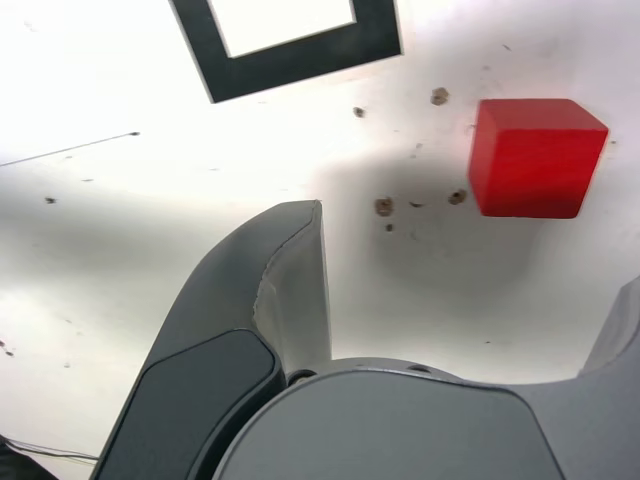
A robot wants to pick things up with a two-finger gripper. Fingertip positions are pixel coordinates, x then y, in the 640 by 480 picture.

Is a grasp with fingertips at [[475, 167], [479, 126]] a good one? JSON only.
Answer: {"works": false, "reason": "too_narrow"}

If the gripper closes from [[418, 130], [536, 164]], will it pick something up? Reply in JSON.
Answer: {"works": false, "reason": "finger_hits_object"}

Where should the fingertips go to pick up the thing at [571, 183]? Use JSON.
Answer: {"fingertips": [[522, 223], [541, 47]]}

